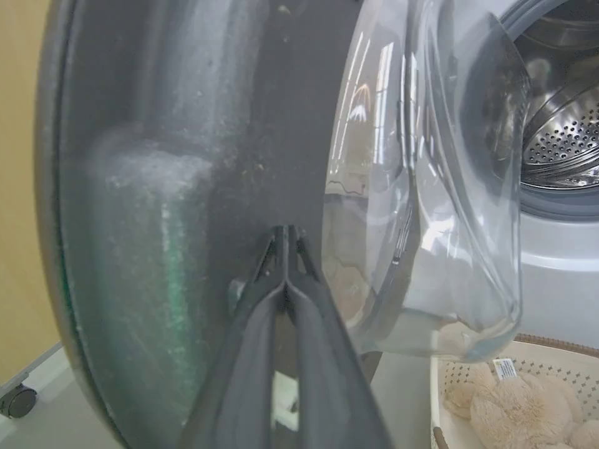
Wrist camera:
Checking the small black caster near <15, 401> against point <567, 226>, the one with less depth is point <567, 226>.
Comparing point <52, 381> and point <462, 415>, the smaller distance from the camera belongs to point <462, 415>.
The segment joining the small black caster near <15, 401> and point <567, 229> has a length of 107.0 cm.
Along the camera's viewing axis, point <538, 230> is 48.3 cm out.
A straight line from point <530, 307> to point <576, 287> would be 7.8 cm long.
The estimated depth of point <530, 307> from the camera is 53.2 cm.
Point <567, 229> appears at a camera distance of 46.6 cm.
